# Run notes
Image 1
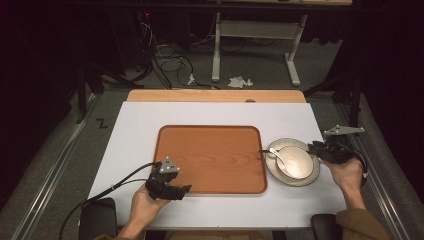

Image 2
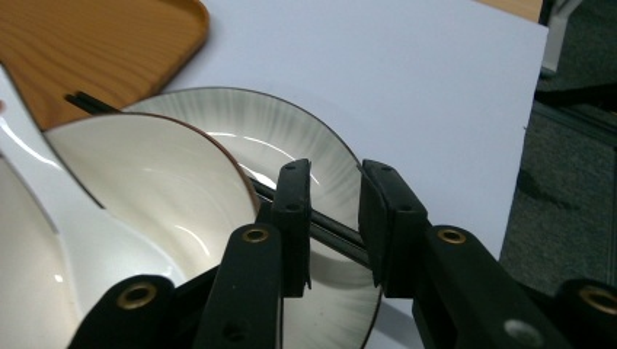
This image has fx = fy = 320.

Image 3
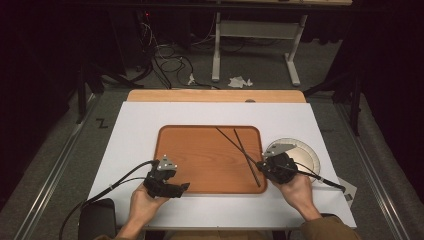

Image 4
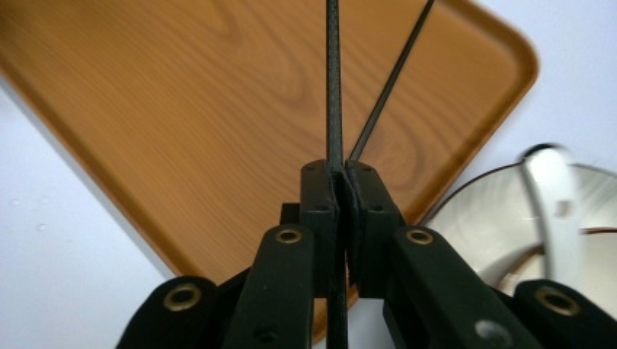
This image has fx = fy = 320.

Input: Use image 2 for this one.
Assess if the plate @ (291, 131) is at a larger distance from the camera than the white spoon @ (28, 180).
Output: yes
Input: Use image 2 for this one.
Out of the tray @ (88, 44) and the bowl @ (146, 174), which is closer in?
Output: The bowl is nearer.
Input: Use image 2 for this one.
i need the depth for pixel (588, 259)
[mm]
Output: 850 millimetres.
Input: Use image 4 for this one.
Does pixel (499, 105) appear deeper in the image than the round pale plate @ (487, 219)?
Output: yes
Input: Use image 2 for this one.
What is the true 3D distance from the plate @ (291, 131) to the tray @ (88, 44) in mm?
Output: 177 millimetres or so.
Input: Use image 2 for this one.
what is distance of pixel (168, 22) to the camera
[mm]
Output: Somewhere near 248 millimetres.
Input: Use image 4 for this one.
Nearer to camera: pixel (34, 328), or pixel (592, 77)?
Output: Pixel (34, 328) is closest.
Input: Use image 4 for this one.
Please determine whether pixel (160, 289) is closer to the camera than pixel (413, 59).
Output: yes
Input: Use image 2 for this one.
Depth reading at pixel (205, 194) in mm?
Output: Somewhere near 142 millimetres.
